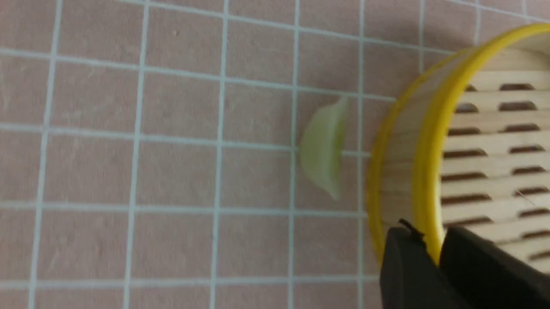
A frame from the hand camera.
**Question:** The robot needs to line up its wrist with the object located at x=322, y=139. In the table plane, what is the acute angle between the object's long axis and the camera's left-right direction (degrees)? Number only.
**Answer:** 83

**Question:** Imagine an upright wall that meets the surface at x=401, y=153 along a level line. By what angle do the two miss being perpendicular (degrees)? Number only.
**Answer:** 85

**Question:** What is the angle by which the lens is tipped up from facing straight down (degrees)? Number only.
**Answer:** 16

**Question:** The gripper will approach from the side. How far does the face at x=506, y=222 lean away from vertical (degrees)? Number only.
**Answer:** 86

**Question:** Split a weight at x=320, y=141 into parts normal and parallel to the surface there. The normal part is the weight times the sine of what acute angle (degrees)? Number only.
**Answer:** 89

